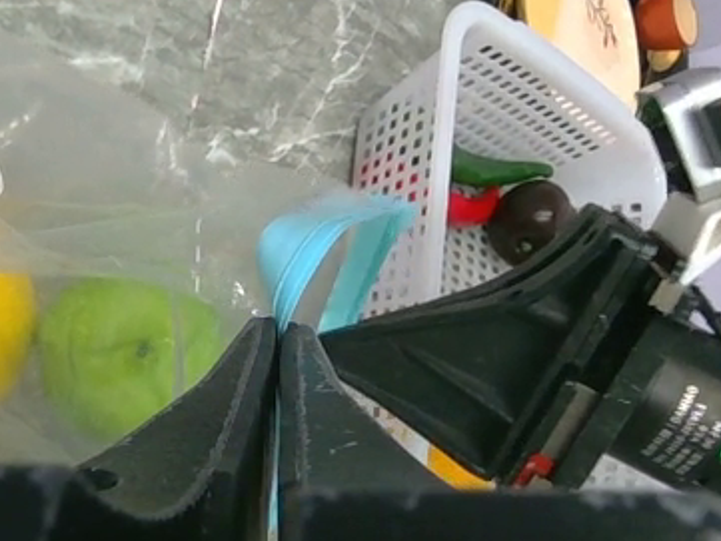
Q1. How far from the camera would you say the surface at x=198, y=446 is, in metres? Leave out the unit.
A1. 0.085

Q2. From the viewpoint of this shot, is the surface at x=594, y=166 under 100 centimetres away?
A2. Yes

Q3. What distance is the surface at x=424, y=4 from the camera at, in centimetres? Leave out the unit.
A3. 57.3

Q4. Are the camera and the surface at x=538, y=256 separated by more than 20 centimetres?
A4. Yes

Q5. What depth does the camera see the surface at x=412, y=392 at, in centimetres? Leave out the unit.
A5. 29.3

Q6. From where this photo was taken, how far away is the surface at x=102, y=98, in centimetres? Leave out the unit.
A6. 37.7

